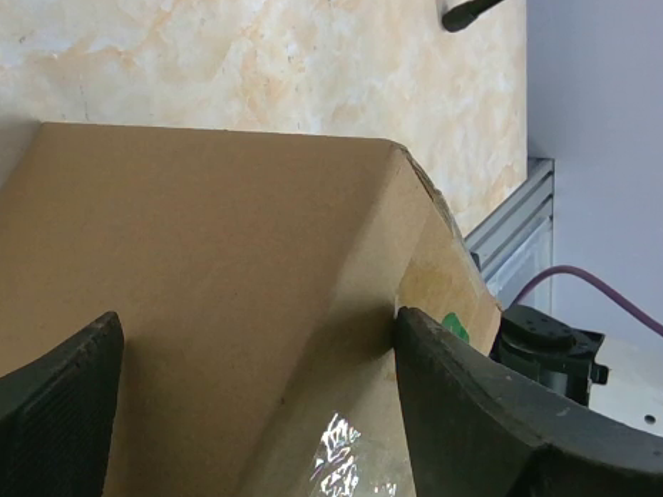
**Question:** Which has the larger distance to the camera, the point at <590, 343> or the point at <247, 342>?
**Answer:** The point at <590, 343>.

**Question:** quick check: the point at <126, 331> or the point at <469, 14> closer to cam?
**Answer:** The point at <126, 331>.

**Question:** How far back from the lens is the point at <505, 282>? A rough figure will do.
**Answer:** Around 71 centimeters.

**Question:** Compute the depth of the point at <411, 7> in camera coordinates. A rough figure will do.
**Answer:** Around 46 centimeters.

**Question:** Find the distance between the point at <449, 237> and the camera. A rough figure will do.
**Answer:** Around 17 centimeters.

